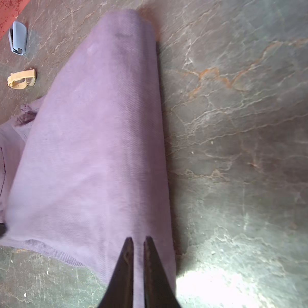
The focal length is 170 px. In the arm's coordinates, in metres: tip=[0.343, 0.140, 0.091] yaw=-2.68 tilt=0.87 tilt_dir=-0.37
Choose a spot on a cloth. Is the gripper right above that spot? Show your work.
Cloth: pixel (92, 159)
Where the gripper would land: (187, 219)
Offset right in the picture ≈ -0.077 m
Offset up in the picture ≈ 0.052 m
Picture right, in the arm's axes = (cos(yaw), sin(yaw)) = (cos(-2.68), sin(-2.68)) = (-0.895, -0.445)
Picture up, in the arm's axes = (-sin(yaw), cos(yaw)) = (0.445, -0.895)
Move = offset right · picture right + offset up · picture up = -0.077 · (-0.895, -0.445) + 0.052 · (0.445, -0.895) = (0.092, -0.012) m
New position = tip + move = (0.343, 0.140) + (0.092, -0.012) = (0.435, 0.128) m
Distance to move = √(0.092² + (-0.012)²) = 0.093 m
Lined up (within 0.02 m)? 0.093 ≥ 0.02, so no
